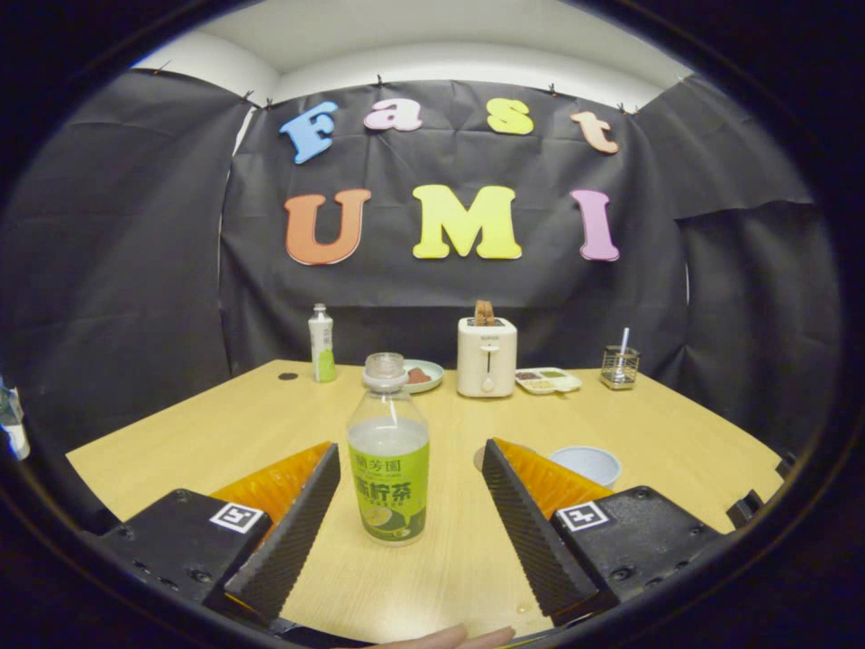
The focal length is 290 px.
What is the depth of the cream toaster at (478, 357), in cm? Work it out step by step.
True span ≈ 11.9 cm
Opposite edges: (458, 357), (515, 357)
Span in pixels = 515 − 458 = 57 px
Depth = focal length × true span ÷ span in pixels = 290 × 11.9 ÷ 57 = 60.5 cm
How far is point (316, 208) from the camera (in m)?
0.882
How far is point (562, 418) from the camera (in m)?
0.445
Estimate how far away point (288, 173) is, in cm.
88.5
